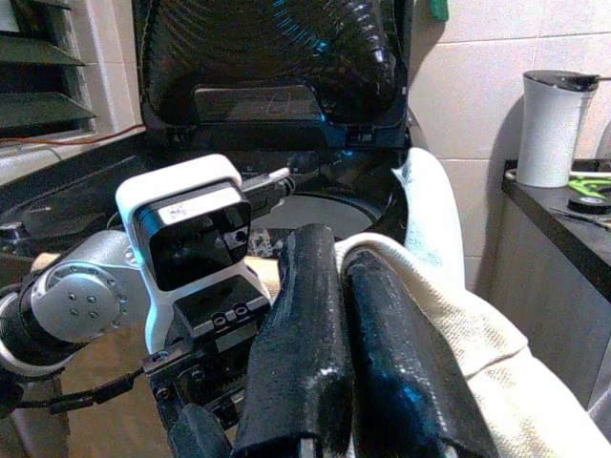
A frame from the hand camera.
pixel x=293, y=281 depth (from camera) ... 7 centimetres
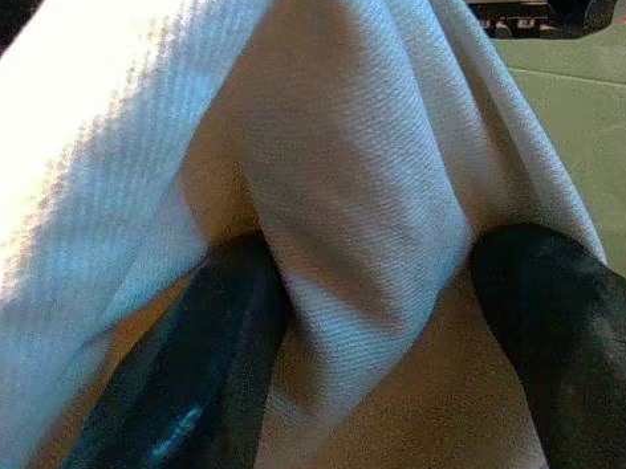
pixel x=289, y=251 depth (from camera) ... 8 centimetres
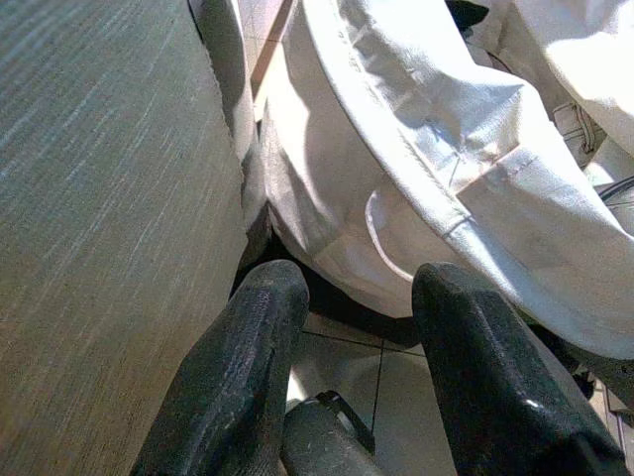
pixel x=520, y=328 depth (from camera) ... 7 centimetres
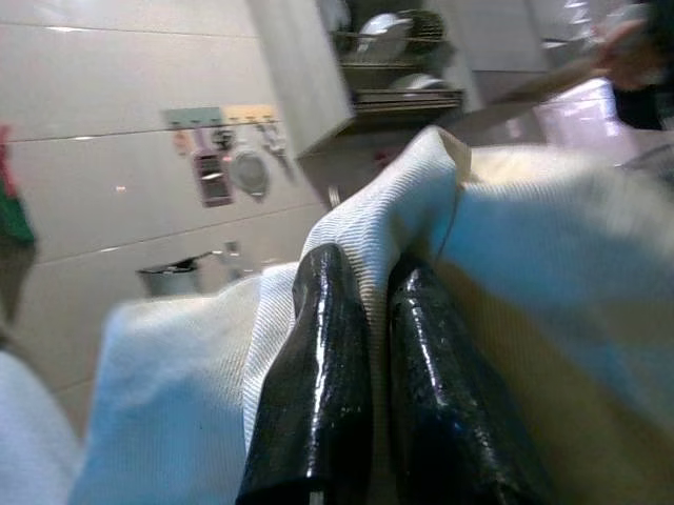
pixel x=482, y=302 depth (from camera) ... 10 centimetres
